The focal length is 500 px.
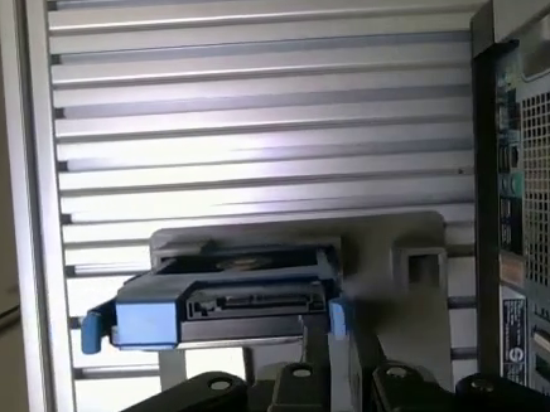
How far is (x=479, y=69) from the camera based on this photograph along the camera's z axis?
1.108 ft

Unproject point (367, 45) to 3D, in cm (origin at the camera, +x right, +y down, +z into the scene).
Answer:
(6.8, -11.8, 36.0)

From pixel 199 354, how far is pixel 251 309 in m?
0.16

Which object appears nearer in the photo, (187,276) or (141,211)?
(187,276)

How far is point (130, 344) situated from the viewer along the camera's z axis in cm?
22.2

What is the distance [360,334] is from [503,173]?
22.4cm

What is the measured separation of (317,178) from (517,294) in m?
0.17

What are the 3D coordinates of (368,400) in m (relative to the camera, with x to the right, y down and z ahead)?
(0.023, 0.047, 0.121)

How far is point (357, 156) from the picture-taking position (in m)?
0.37

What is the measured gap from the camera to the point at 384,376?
11.5cm

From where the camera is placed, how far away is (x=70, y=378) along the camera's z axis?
39.0 centimetres

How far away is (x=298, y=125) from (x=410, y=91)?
0.09 metres

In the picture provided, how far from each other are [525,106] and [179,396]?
0.28 m

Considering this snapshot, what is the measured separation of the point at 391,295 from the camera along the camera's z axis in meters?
0.37

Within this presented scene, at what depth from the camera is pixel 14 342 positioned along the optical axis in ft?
4.08

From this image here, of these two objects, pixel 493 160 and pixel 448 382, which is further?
pixel 448 382

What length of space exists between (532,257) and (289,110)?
0.19 m

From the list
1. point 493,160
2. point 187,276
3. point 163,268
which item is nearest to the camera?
point 187,276

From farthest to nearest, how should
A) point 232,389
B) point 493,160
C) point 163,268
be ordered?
1. point 493,160
2. point 163,268
3. point 232,389

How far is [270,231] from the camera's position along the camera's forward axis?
37.2 centimetres

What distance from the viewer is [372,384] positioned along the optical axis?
4.65 inches

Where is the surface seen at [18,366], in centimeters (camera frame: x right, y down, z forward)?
(-62.5, 39.1, 124.9)

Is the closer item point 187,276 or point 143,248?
point 187,276
